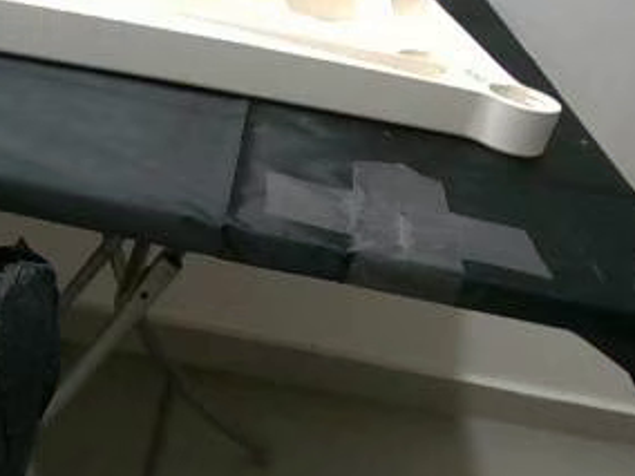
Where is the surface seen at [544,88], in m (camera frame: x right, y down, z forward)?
(0.212, -0.142, 0.868)

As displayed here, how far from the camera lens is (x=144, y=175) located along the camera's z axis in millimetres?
500

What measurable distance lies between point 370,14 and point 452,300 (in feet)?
1.449

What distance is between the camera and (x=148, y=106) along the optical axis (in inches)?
23.32

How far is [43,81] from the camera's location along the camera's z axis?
589 millimetres

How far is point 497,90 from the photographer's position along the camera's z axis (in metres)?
0.706

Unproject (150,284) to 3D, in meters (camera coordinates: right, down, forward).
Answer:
(-0.151, 0.041, 0.814)

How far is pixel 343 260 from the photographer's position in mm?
478

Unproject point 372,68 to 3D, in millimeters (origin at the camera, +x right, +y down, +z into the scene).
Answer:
(38, -124, 662)

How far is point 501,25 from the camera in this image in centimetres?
108.8

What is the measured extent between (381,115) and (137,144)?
21.1 centimetres

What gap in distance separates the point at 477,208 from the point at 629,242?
0.322ft

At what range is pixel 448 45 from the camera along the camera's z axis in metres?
0.789

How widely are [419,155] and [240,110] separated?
0.420ft

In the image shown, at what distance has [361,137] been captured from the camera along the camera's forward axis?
63.9 centimetres

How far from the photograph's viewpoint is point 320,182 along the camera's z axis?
550mm
